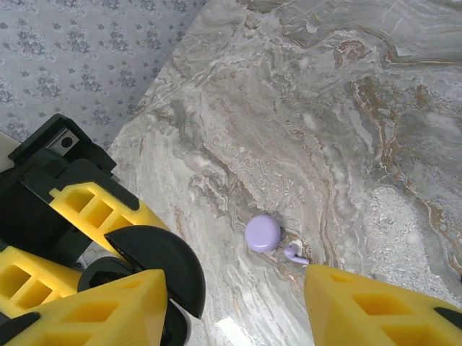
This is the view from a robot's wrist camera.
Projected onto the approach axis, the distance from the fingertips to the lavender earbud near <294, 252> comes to 20.0 centimetres.
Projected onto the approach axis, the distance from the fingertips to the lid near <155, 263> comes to 1.0 centimetres.
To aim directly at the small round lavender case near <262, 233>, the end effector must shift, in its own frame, down.
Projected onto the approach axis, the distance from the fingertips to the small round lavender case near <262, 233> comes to 22.6 centimetres.
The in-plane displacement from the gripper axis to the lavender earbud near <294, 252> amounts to 7.6 centimetres right and 16.2 centimetres down.
